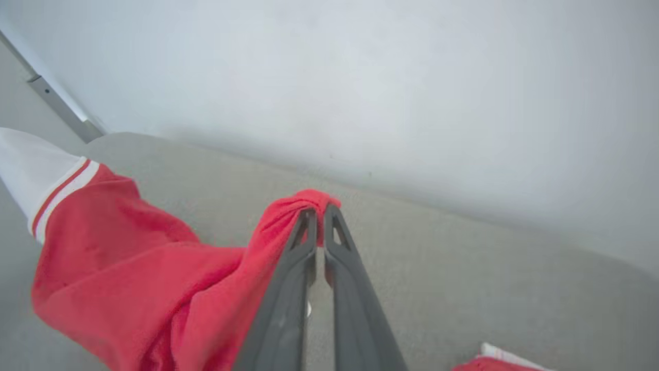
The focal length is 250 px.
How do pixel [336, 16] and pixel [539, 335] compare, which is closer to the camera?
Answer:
pixel [539, 335]
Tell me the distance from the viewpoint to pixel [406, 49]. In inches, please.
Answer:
13 in
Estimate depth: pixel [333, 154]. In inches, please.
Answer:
21 in
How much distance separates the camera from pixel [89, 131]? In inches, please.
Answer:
35 in
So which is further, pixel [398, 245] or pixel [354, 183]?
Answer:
pixel [354, 183]
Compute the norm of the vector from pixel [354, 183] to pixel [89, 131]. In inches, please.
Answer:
39 in
